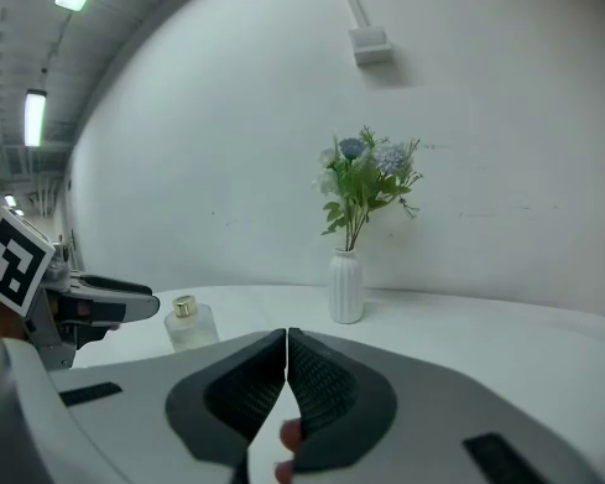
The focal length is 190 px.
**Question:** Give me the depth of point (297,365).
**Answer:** 9.6 cm

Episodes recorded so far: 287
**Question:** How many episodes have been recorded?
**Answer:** 287 episodes have been recorded so far.

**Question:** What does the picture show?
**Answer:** A gripper is held over a white table with a vase of flowers and a small gold-capped bottle on it.

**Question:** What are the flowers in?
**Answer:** The flowers are in a white ribbed vase.

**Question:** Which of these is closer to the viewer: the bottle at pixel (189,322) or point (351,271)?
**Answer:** The bottle at pixel (189,322)

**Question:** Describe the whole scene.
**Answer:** A white table stands against a plain white wall, with blue and white flowers in a vase and a small bottle on it. A gripper with dark fingertips fills the foreground, and another device with a black-and-white marker is at the left edge. Ceiling lights are visible at the upper left.

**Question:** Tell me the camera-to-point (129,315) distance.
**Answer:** 13.8 cm

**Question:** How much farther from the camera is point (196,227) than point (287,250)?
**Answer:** 10.1 cm

